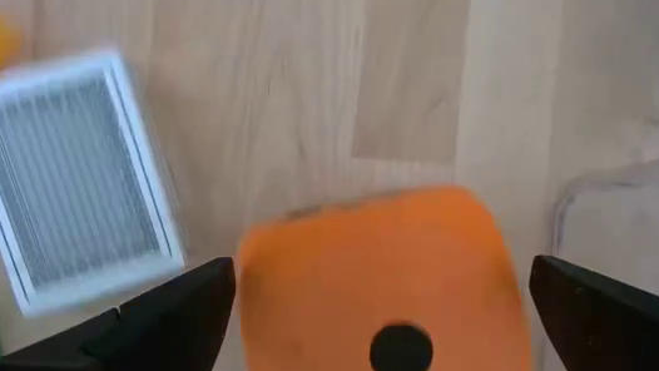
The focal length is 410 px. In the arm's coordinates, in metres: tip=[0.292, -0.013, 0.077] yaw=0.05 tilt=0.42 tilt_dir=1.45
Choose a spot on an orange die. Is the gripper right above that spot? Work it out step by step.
Orange die: at (387, 313)
Where the gripper would land: (380, 270)
Error right in the image ≈ 0.002 m
Error up in the image ≈ -0.012 m
Image right, in the arm's axes = (cos(yaw), sin(yaw)) = (cos(0.05), sin(0.05)) = (0.999, 0.050)
Image up, in the arm's axes = (-sin(yaw), cos(yaw)) = (-0.050, 0.999)
Move = error right × image right + error up × image up = 0.002 × (0.999, 0.050) + (-0.012) × (-0.050, 0.999) = (0.003, -0.012) m
Target = tip + move = (0.292, -0.013) + (0.003, -0.012) = (0.295, -0.025) m
Length of the move = √(0.003² + (-0.012)²) = 0.012 m
Lined up (within 0.02 m)? 0.012 < 0.02, so yes
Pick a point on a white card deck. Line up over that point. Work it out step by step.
White card deck: at (65, 194)
Where the gripper would land: (380, 270)
Error right in the image ≈ -0.114 m
Error up in the image ≈ 0.023 m
Image right, in the arm's axes = (cos(yaw), sin(yaw)) = (cos(0.05), sin(0.05)) = (0.999, 0.050)
Image up, in the arm's axes = (-sin(yaw), cos(yaw)) = (-0.050, 0.999)
Move = error right × image right + error up × image up = -0.114 × (0.999, 0.050) + 0.023 × (-0.050, 0.999) = (-0.115, 0.017) m
Target = tip + move = (0.292, -0.013) + (-0.115, 0.017) = (0.177, 0.004) m
Length of the move = √((-0.115)² + 0.017²) = 0.116 m
Lined up to begin with (within 0.02 m)? 0.116 ≥ 0.02, so no
